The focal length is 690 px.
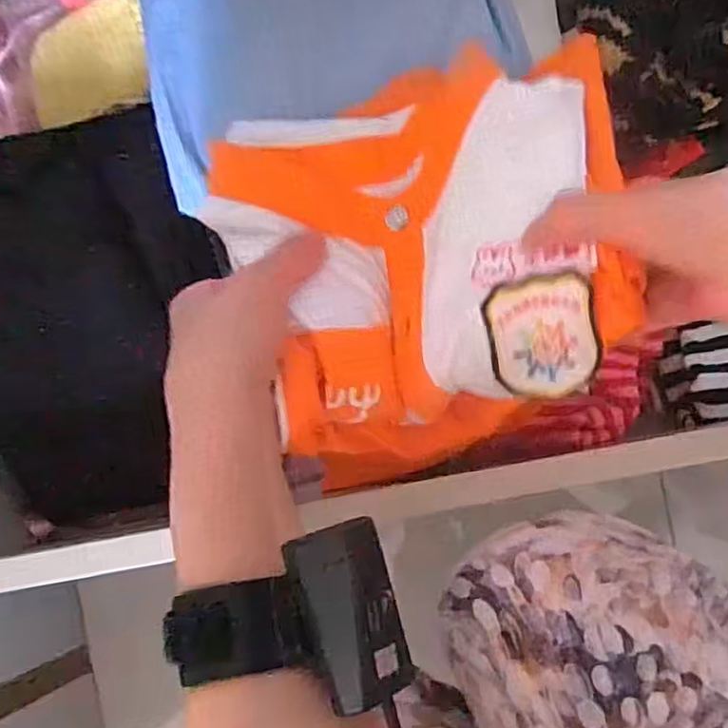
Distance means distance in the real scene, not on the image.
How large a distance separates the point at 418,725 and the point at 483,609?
7.0cm

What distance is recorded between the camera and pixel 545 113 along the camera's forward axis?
1.088ft

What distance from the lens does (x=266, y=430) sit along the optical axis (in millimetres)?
312

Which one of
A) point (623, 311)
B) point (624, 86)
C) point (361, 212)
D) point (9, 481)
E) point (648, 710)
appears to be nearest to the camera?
point (648, 710)

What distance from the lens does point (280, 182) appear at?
1.225 ft

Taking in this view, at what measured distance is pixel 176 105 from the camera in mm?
476

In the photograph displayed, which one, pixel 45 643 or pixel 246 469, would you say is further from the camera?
pixel 45 643

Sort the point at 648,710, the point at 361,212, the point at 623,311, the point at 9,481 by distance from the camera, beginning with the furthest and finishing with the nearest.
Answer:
the point at 9,481
the point at 361,212
the point at 623,311
the point at 648,710

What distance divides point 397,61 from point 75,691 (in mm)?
552

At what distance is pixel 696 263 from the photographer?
0.288 m

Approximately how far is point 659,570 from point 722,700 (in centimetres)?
6.4

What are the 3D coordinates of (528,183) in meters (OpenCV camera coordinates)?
(0.083, -0.084, 0.334)

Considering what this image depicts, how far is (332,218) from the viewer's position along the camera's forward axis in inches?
15.11

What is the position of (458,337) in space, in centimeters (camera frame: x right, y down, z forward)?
(4.8, -1.0, 32.7)

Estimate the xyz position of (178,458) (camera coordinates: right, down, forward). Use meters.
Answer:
(-0.072, 0.042, 0.299)

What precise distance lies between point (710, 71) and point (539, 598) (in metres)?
0.356

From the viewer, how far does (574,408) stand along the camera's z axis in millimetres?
404

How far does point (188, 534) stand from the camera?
28.5 cm

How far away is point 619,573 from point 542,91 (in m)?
0.229

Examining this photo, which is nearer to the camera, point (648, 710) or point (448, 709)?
point (648, 710)

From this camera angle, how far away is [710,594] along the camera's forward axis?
0.302 meters

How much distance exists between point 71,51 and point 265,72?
0.500 ft
